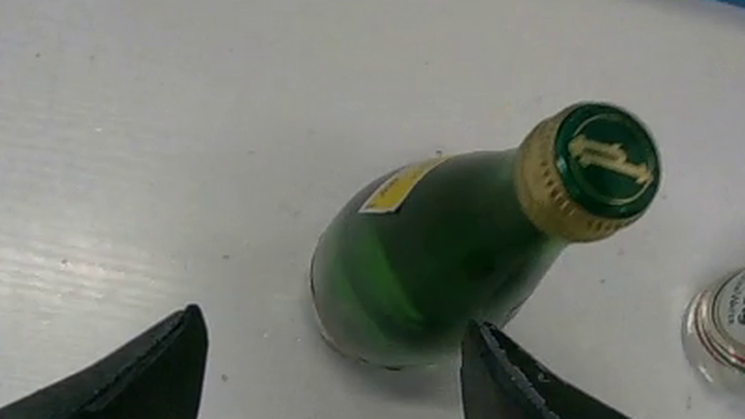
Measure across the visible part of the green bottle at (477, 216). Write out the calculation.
Actual span ~ 4.5 cm
Opposite edges: (448, 157), (521, 304)
Span in pixels = sqrt((521 - 448)**2 + (304 - 157)**2) = 164 px
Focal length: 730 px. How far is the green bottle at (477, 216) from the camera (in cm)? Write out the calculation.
Depth = focal length * actual span / span in pixels = 730 * 4.5 / 164 = 20.0 cm
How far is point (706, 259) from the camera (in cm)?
37.1
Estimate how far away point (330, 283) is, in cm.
24.7
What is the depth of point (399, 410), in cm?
31.4
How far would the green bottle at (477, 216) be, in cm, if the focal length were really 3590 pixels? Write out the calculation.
Depth = focal length * actual span / span in pixels = 3590 * 4.5 / 164 = 98.5 cm
